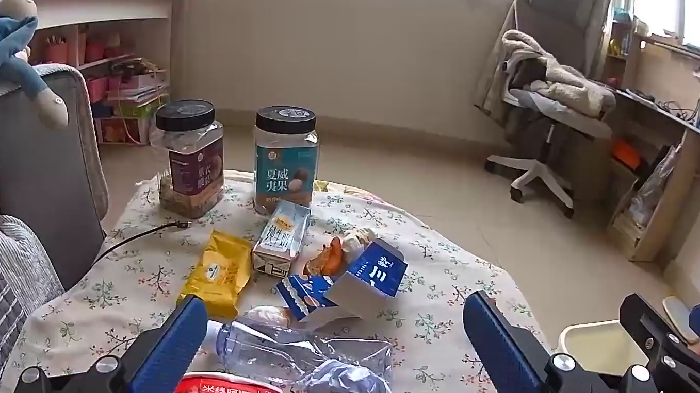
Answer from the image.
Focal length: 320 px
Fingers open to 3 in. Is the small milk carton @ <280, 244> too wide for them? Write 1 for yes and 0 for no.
0

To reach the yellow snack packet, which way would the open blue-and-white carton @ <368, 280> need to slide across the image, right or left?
Left.

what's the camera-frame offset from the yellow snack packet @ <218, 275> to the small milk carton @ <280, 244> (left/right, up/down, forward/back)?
Right 2.8 in, up 1.4 in and forward 1.6 in.

